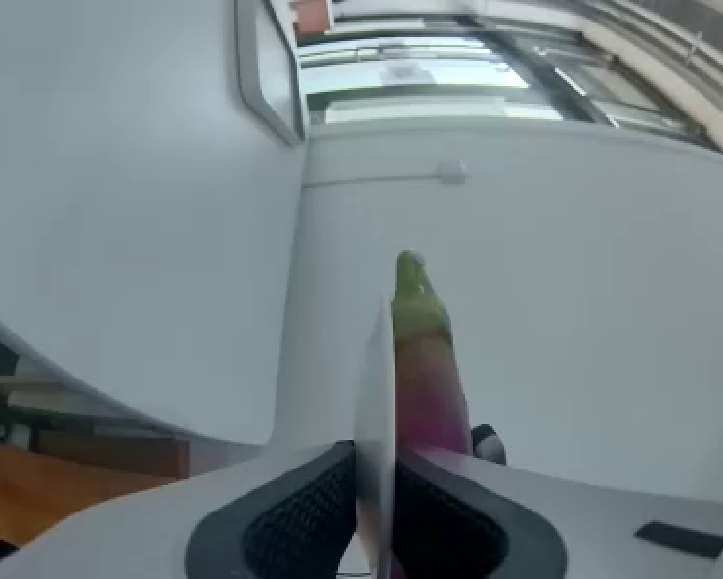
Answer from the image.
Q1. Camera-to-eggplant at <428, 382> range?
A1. 11.6 centimetres

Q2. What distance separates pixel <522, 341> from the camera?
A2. 76.5 centimetres

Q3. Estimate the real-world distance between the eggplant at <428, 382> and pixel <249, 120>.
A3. 53.6 centimetres

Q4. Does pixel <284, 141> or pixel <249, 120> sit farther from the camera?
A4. pixel <284, 141>

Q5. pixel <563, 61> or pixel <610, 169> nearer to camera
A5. pixel <610, 169>

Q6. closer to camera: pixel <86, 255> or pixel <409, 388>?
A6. pixel <409, 388>

